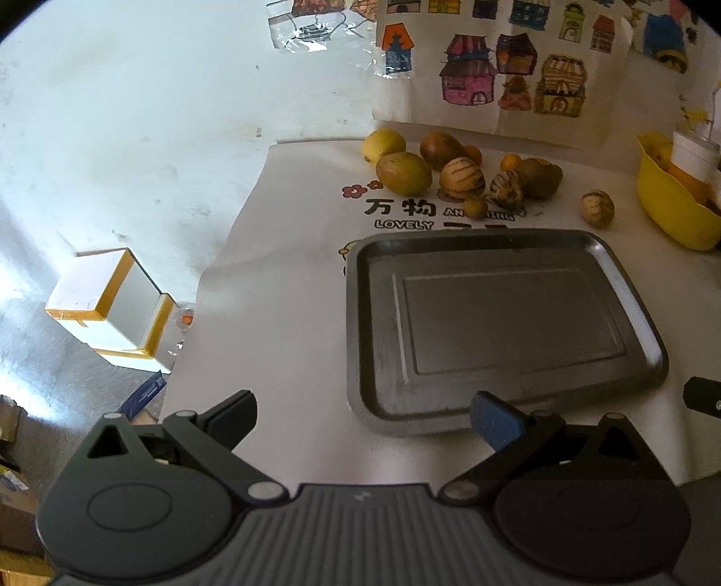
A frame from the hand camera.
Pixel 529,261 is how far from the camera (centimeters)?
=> 32.5 cm.
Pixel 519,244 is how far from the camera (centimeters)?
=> 33.3 cm.
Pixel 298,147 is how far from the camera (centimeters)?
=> 48.2 cm.
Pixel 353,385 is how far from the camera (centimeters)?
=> 24.8 cm.
